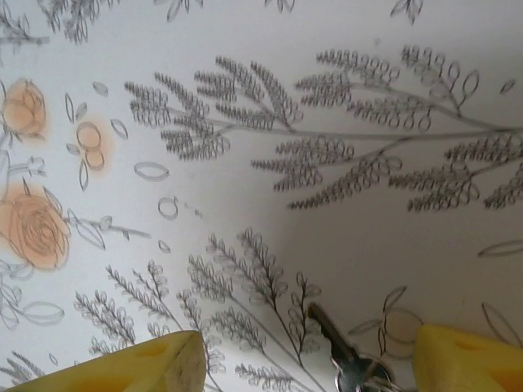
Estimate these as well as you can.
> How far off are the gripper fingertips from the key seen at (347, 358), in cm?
Approximately 1.3 cm.
